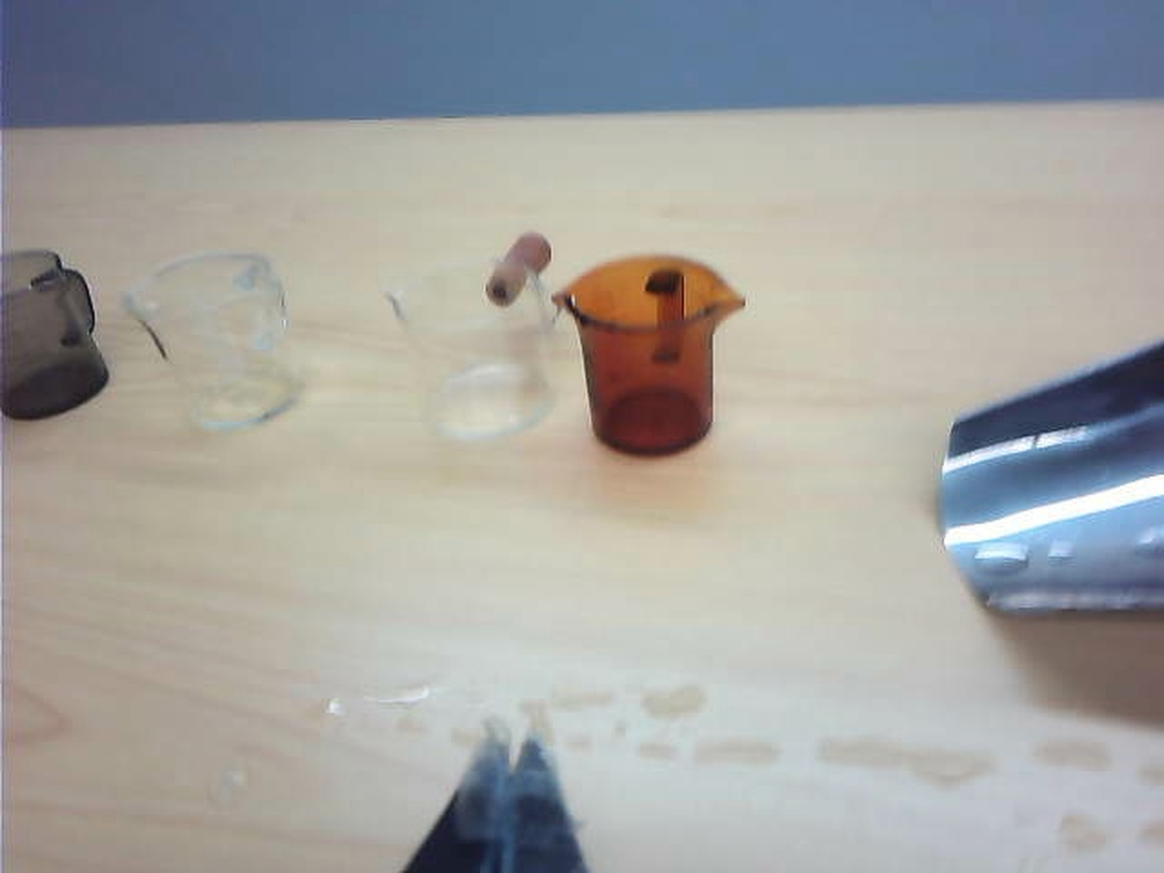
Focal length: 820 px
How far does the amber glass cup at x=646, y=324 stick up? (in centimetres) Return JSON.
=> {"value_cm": 5.8}
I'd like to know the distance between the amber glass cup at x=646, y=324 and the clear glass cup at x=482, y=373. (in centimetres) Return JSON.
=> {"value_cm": 11.4}
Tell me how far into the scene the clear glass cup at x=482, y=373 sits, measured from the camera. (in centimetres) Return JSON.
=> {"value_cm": 37.8}
